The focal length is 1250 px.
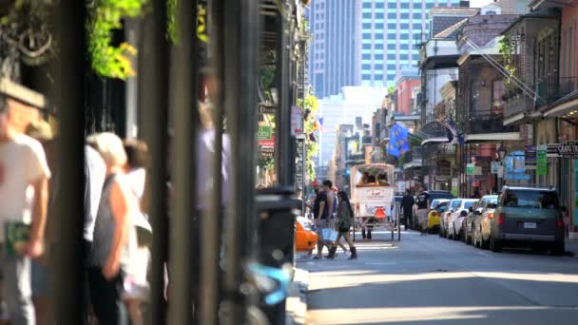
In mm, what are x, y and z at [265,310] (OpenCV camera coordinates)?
(-142, 900, 7621)

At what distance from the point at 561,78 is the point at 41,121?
1799 inches

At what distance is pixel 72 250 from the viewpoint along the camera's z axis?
2.81 meters

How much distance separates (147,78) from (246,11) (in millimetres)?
441

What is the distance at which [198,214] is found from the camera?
439 cm

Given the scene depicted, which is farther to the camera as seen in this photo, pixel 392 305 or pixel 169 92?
pixel 392 305

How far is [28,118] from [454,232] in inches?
1539

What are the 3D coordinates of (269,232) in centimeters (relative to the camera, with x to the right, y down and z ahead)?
(-11, 39, 706)

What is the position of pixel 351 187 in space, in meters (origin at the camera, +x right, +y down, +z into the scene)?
(2.14, 0.87, 43.06)

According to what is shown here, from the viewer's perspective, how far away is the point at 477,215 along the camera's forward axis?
34875 millimetres

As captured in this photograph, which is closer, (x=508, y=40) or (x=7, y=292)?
(x=7, y=292)

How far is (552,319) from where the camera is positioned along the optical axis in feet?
44.1

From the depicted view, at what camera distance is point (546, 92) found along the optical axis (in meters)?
50.3

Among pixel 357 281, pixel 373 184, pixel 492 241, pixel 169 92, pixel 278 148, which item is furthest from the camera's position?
pixel 373 184

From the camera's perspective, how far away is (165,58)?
4.02 meters

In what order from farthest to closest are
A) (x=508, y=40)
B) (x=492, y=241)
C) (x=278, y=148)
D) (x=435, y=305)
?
(x=508, y=40)
(x=492, y=241)
(x=435, y=305)
(x=278, y=148)

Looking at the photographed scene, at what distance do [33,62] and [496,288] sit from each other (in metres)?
15.5

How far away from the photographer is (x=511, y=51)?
59.4 metres

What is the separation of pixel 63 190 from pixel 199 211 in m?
1.62

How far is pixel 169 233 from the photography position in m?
4.19

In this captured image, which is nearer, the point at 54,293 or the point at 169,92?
the point at 54,293

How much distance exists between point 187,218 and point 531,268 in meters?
20.1

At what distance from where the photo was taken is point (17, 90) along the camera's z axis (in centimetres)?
273
